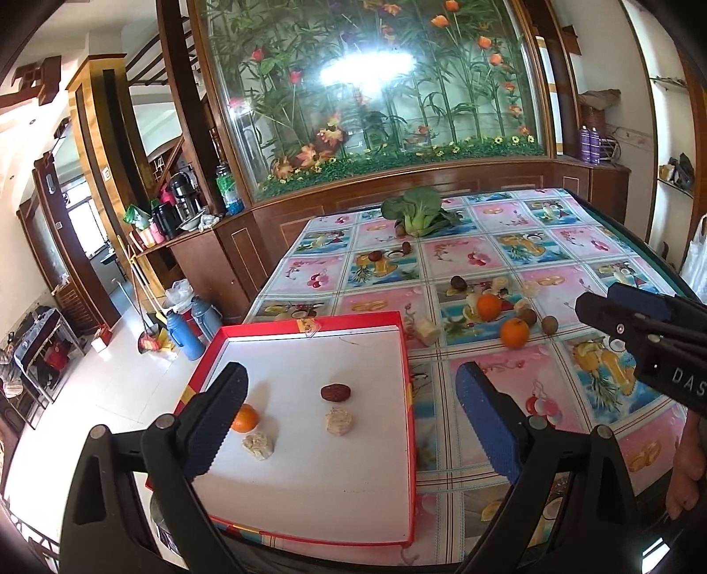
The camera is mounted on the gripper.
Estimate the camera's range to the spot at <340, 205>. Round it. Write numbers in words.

one hundred forty-one centimetres

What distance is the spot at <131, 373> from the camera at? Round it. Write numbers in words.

one hundred sixty-one centimetres

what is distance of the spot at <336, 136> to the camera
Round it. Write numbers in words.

one hundred twenty-six centimetres

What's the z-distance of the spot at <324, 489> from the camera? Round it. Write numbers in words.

nineteen centimetres

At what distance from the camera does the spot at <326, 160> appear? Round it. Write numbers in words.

one hundred thirty-five centimetres

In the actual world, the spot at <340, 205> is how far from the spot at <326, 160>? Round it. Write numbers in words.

twenty-seven centimetres

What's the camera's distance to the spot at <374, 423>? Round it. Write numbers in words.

twenty-four centimetres

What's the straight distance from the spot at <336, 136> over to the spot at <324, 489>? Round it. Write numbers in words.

one hundred forty-six centimetres

